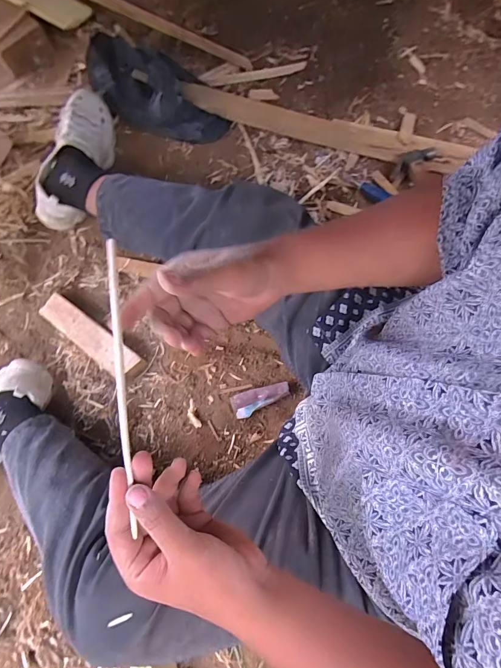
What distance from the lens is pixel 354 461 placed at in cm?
30.9

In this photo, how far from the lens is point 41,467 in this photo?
0.545 m

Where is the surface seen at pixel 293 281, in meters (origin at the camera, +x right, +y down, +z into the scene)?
(0.042, -0.048, 0.367)

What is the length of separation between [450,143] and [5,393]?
3.314 feet

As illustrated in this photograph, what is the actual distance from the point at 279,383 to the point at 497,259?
433 mm

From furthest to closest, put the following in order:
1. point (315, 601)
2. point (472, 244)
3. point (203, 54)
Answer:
1. point (203, 54)
2. point (472, 244)
3. point (315, 601)

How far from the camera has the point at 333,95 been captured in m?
0.891

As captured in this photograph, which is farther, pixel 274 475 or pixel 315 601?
pixel 274 475

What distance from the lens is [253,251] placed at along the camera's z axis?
336mm

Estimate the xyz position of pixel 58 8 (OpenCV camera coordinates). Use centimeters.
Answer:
(-47.8, -80.6, 103.8)

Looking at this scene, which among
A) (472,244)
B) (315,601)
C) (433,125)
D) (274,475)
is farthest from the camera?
(433,125)

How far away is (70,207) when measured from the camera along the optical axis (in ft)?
2.586

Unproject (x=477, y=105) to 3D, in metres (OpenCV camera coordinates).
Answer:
(0.516, -0.510, 0.880)

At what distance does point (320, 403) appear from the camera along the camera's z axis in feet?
1.371

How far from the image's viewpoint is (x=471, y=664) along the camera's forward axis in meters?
0.177

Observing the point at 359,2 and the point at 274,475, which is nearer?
the point at 274,475

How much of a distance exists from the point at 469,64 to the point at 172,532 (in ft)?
3.782

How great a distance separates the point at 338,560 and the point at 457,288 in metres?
0.318

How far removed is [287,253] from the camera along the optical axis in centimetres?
34.4

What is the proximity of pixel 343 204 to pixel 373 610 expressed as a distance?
2.310ft

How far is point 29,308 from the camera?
2.623ft

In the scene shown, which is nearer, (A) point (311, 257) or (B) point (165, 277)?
(B) point (165, 277)

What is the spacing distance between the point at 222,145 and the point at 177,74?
6.71 inches
